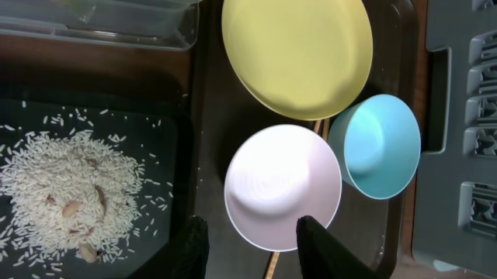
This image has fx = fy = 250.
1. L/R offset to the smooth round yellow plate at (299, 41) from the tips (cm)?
Right: 5.7 cm.
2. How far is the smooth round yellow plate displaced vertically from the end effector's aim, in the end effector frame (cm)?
Up: 4.7 cm.
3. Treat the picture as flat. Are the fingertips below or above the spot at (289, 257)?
Above.
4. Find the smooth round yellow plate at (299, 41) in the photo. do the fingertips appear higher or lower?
Lower.
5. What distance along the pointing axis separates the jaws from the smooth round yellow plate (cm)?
24.0 cm.
